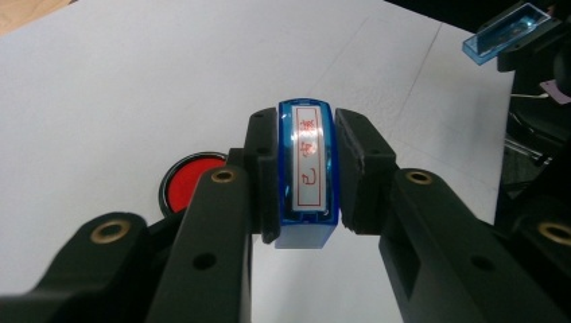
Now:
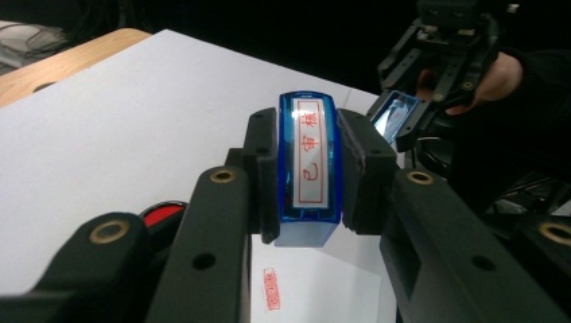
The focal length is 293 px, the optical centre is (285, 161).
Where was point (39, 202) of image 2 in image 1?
[67, 138]
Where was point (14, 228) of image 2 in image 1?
[40, 165]
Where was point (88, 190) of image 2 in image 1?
[118, 128]
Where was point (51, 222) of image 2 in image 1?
[78, 163]
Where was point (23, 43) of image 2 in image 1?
out of view
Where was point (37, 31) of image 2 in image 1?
out of view
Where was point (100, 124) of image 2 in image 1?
[135, 49]
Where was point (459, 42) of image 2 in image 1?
out of view
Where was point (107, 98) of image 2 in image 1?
[144, 18]
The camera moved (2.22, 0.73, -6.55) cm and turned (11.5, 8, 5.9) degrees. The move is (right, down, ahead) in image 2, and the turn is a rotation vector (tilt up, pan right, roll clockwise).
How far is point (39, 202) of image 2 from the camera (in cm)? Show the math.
Same point in image 1: (67, 138)
Lens distortion: small
Corrected for the turn = (67, 138) rotated by (-11.5, -8, -5.9) degrees = (-6, 226)
Disparity in x = -6 - 39 = -45 px
Pixels from centre = -6 - 285 = -291 px
Depth = (focal length * move right - pixels from centre * move ahead) / disparity = (293 * 2.22 - (-291) * (-6.55)) / (-45) = (650.46 - 1906.05) / (-45) = -1255.59 / (-45) = 27.9 cm
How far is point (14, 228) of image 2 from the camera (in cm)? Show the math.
Same point in image 1: (40, 165)
Lens distortion: small
Corrected for the turn = (40, 165) rotated by (-11.5, -8, -5.9) degrees = (-45, 263)
Disparity in x = -45 - 14 = -59 px
Pixels from centre = -45 - 285 = -330 px
Depth = (focal length * move right - pixels from centre * move ahead) / disparity = (293 * 2.22 - (-330) * (-6.55)) / (-59) = (650.46 - 2161.5) / (-59) = -1511.04 / (-59) = 25.6 cm
